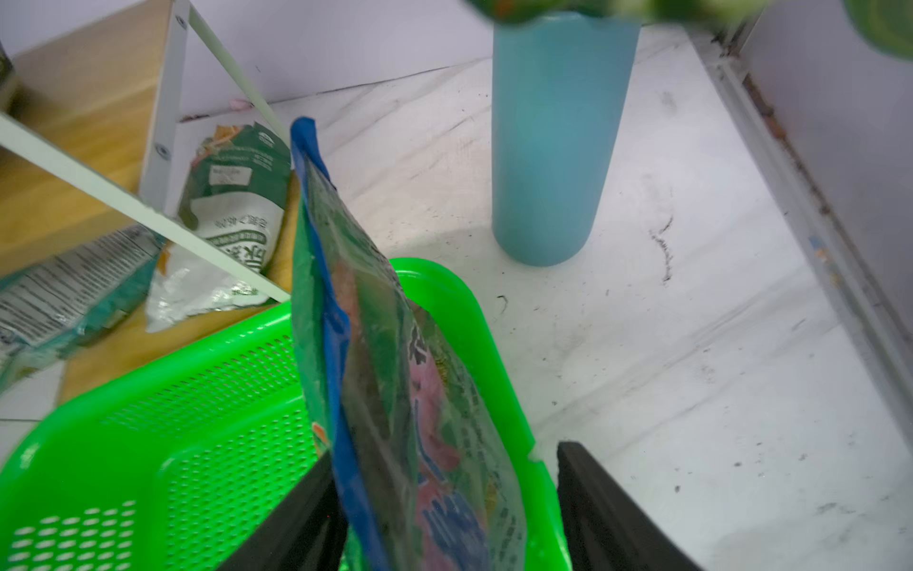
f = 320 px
[INFO] L/R of the bag at [236, 187] w.r.t. gripper: left
[INFO] the green basket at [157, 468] left-right offset from the jaws: left by 27.9 centimetres
[INFO] L/R of the blue vase w.r.t. gripper: right
[INFO] gripper-frame vertical shift to the bag at [236, 187]: up by 2.0 centimetres
[INFO] the blue vase camera range: 15.2 centimetres
[INFO] the green basket forward separation from the gripper tips along the gripper's axis: 13.0 centimetres
